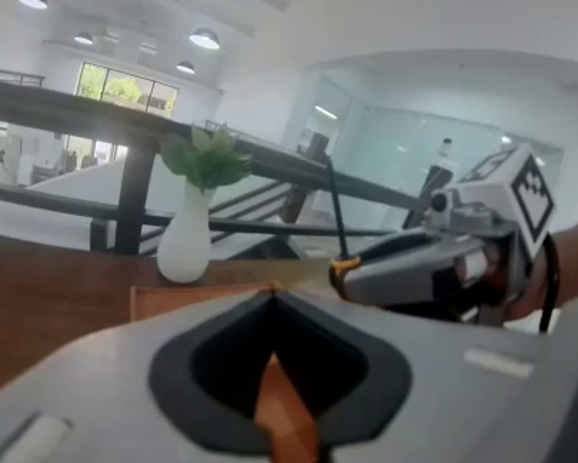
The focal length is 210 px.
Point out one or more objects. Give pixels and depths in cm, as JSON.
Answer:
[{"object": "container", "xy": [186, 299], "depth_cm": 30.1}]

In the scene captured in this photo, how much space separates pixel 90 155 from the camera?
4.913m

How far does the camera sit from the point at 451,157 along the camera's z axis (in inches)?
112.07

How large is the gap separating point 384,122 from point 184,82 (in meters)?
5.490

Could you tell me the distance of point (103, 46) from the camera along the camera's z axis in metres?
3.125

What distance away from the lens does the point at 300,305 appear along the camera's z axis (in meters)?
0.104

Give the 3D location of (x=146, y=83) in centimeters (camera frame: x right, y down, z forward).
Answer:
(-399.5, -402.2, 434.3)

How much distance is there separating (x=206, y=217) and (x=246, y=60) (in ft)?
17.821

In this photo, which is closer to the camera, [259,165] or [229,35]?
[259,165]

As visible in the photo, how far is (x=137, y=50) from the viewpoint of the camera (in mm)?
3602

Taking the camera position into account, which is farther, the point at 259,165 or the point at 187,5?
the point at 187,5

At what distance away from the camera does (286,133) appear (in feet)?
10.798

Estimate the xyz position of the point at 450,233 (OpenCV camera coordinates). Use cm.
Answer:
(13.5, 0.7, 16.4)

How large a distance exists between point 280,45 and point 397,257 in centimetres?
426.6

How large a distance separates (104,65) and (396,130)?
748.0 centimetres

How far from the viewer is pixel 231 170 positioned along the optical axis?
0.339 metres

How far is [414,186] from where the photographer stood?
3.355 m

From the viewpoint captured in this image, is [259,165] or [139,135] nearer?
[139,135]
